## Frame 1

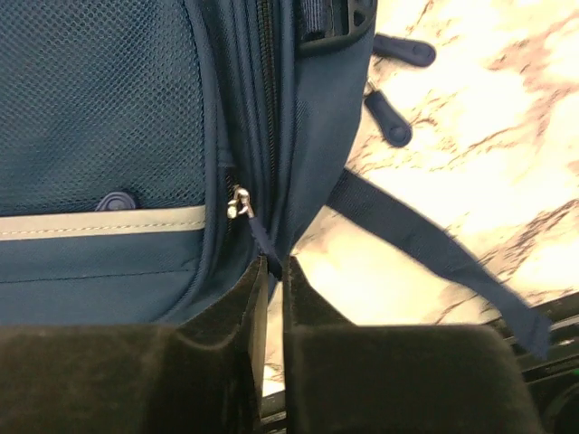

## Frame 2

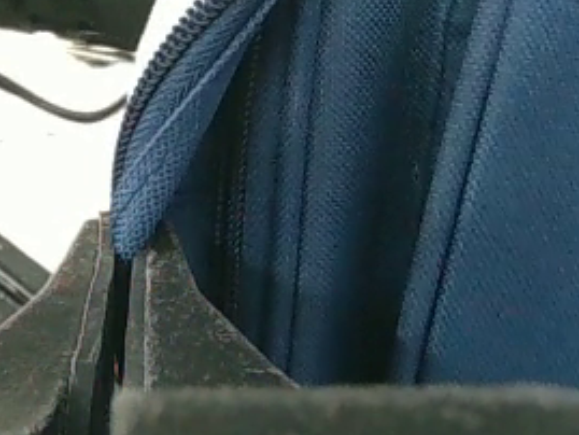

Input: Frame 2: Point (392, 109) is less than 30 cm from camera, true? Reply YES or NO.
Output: YES
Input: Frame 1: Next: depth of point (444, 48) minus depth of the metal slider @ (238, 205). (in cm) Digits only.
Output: 2.4
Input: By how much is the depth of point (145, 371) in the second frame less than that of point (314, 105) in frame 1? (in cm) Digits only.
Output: 6.3
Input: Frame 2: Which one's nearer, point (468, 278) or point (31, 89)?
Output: point (468, 278)
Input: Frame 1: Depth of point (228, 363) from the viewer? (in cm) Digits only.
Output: 7.0
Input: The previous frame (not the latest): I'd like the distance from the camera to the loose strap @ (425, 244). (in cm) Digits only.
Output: 18.9
